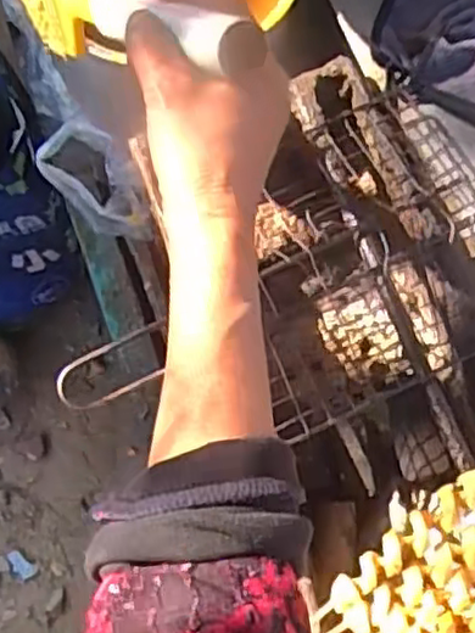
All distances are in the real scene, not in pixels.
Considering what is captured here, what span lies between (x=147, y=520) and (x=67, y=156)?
0.648 m

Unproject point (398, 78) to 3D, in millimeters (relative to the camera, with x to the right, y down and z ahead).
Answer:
(127, -184, 644)

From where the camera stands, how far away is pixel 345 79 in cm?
63.3

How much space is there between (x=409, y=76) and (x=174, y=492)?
0.453 meters

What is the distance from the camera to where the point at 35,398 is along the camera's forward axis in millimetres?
1309

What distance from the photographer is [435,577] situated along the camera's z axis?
1.660ft

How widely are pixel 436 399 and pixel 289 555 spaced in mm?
287

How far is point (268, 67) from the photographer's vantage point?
36.9 centimetres

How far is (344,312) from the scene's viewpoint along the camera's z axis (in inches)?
26.57

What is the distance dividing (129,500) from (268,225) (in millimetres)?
395

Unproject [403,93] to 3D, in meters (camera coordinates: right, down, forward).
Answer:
(0.129, -0.171, 0.636)

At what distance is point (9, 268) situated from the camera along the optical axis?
3.603ft

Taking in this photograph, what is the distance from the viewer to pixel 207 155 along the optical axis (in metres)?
0.366

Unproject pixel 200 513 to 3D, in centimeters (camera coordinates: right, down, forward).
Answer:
(-1.4, 7.2, 28.6)

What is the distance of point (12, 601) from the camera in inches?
47.72

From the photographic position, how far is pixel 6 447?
1282 mm

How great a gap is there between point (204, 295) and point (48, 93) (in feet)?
1.659

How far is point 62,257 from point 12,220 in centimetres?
12.9
